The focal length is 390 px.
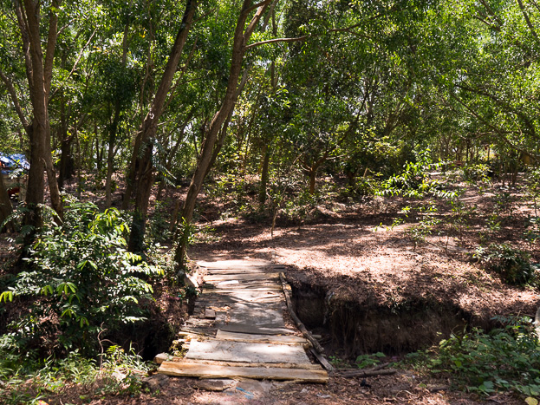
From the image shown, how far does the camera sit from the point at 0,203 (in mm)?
10903

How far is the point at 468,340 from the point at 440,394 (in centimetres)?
177

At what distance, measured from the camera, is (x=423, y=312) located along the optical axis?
291 inches

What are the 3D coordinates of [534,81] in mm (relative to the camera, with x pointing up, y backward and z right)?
(3066, -9958, 6728)

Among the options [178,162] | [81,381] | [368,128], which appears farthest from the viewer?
[178,162]

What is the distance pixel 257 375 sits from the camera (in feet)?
14.8

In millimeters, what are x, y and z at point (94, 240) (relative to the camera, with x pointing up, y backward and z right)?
(-472, -4913, -2179)

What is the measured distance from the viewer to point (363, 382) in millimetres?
4947

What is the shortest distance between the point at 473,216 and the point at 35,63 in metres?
13.8

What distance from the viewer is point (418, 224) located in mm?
12568

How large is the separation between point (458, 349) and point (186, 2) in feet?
25.9

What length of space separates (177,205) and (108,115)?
14.2 ft

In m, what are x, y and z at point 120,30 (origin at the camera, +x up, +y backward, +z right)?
(4.39, -10.13, -3.81)

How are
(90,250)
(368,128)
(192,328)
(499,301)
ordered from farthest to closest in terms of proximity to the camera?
(368,128)
(499,301)
(192,328)
(90,250)

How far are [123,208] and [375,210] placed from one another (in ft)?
36.1

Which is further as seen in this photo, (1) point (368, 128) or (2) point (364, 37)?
(1) point (368, 128)

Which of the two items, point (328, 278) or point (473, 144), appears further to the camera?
point (473, 144)

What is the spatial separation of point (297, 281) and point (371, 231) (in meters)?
5.66

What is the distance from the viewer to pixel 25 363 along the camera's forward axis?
490 cm

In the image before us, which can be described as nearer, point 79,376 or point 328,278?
point 79,376

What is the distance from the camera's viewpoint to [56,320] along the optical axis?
6209 millimetres

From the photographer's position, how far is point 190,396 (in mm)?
4034

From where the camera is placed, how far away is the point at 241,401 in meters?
3.95
